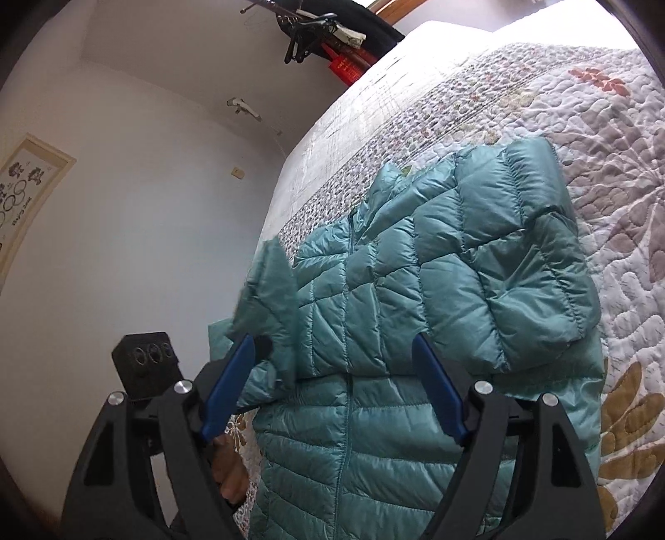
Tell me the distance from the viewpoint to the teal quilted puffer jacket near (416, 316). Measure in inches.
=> 7.3 inches.
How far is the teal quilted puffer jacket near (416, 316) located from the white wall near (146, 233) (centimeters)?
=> 138.6 centimeters.
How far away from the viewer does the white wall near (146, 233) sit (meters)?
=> 1.067 meters.
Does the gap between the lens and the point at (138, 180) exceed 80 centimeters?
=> Yes.
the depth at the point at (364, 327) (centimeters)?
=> 23.1 centimeters.
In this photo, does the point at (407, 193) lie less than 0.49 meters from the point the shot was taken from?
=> Yes.
